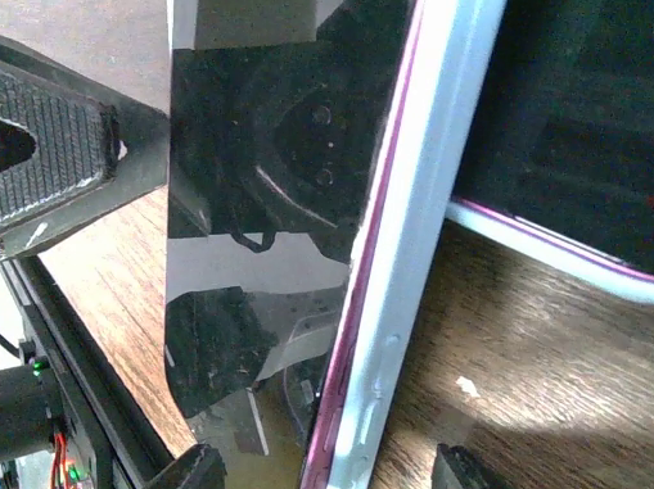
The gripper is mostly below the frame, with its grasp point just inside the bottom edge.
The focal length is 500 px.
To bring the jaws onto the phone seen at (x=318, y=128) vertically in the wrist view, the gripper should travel 6.2 cm up.
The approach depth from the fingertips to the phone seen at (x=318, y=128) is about 1.3 cm.
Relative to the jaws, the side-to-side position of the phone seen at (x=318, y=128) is 0.2 cm left.
